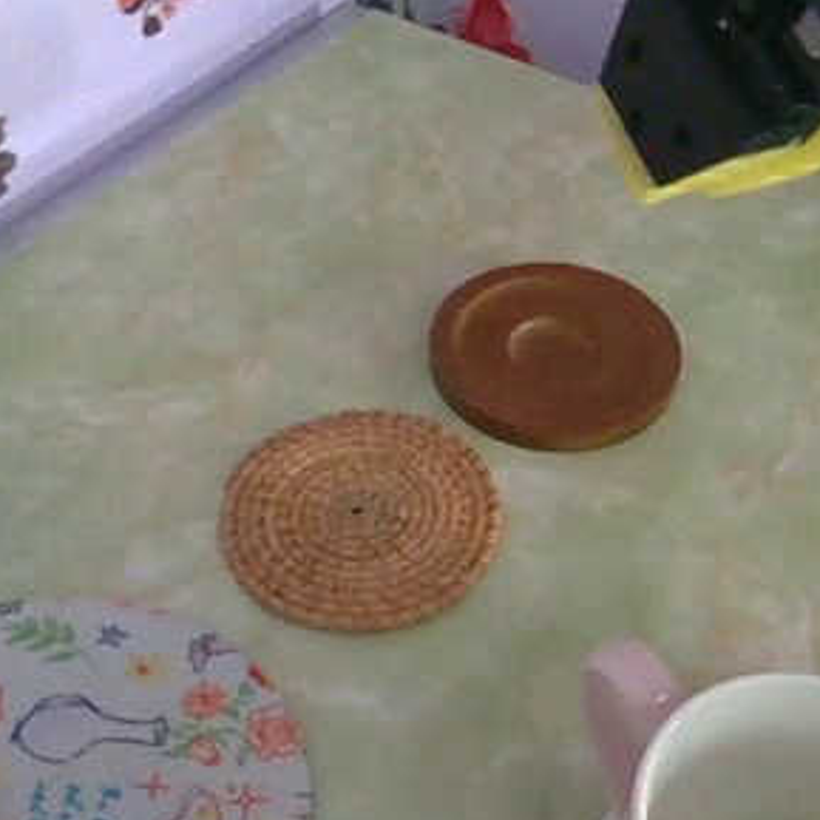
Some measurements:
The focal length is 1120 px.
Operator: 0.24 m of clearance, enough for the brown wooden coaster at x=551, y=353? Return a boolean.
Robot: true
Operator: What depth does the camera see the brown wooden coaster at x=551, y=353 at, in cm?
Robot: 48.7 cm
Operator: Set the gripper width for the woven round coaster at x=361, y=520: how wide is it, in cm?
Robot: 10.7 cm
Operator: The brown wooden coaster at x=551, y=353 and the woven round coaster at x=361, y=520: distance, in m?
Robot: 0.120 m
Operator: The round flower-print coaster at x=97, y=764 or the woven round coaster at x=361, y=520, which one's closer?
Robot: the round flower-print coaster
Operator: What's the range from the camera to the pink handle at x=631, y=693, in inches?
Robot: 11.2 in
